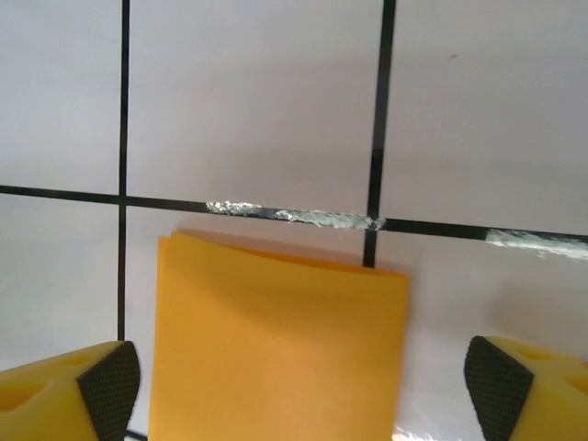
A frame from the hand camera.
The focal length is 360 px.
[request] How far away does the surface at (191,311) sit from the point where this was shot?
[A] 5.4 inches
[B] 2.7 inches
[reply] [A]
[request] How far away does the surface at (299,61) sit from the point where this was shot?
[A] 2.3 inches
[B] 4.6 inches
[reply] [B]
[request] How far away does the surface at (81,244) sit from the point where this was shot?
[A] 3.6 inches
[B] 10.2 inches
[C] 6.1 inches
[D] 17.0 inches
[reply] [C]
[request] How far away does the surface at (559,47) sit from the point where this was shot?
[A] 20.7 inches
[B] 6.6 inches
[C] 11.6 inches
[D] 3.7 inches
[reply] [D]
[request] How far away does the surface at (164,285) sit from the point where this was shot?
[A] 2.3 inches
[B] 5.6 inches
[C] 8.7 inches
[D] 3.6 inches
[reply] [B]
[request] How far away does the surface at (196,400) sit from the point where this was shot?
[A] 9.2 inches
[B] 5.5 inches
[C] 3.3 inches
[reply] [B]
